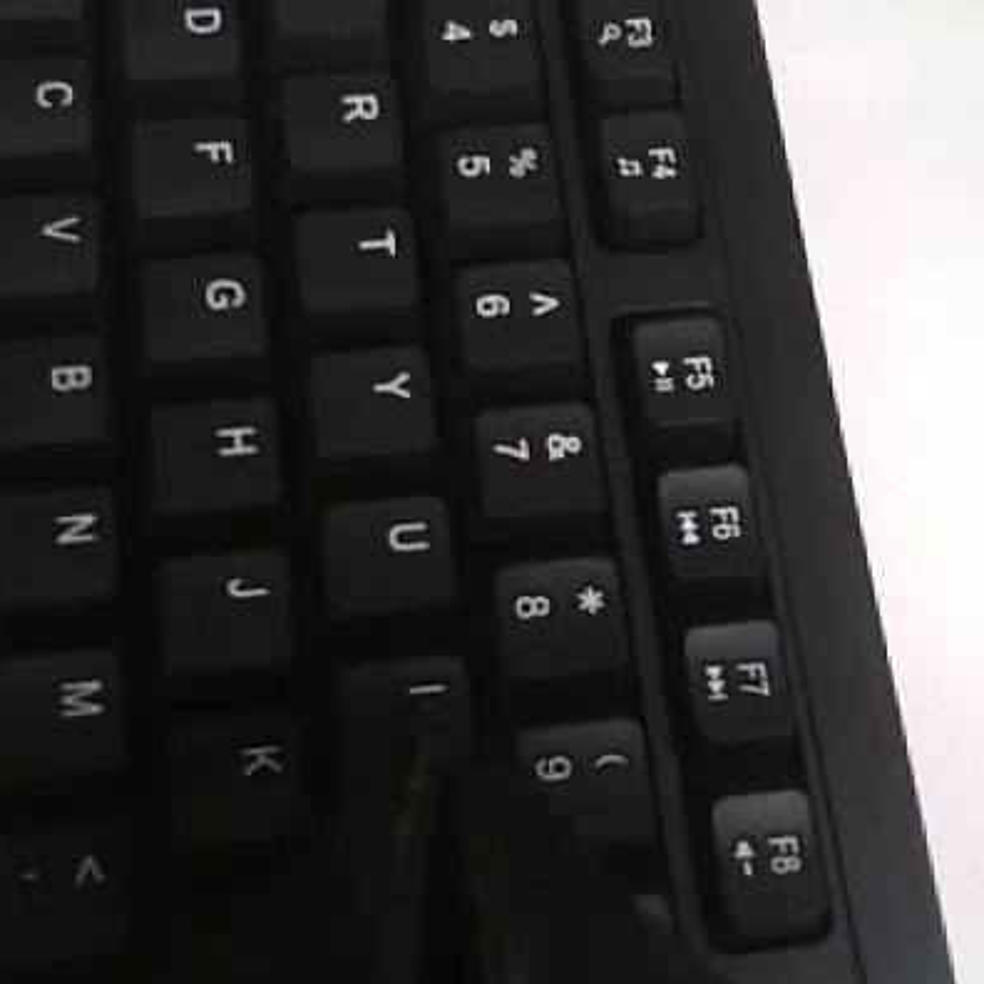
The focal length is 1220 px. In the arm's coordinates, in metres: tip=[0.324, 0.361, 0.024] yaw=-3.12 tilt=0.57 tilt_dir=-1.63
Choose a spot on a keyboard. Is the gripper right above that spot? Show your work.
Keyboard: pixel (167, 391)
Spot straight below the gripper: (432, 884)
Error right in the picture ≈ -0.033 m
Error up in the picture ≈ 0.056 m
Picture right, in the arm's axes = (cos(yaw), sin(yaw)) = (cos(-3.12), sin(-3.12)) = (-1.000, -0.022)
Picture up, in the arm's axes = (-sin(yaw), cos(yaw)) = (0.022, -1.000)
Move = error right × picture right + error up × picture up = -0.033 × (-1.000, -0.022) + 0.056 × (0.022, -1.000) = (0.034, -0.055) m
Goal = tip + move = (0.324, 0.361) + (0.034, -0.055) = (0.358, 0.306) m
Length of the move = √(0.034² + (-0.055)²) = 0.065 m
Lined up (within 0.02 m)? 0.065 ≥ 0.02, so no
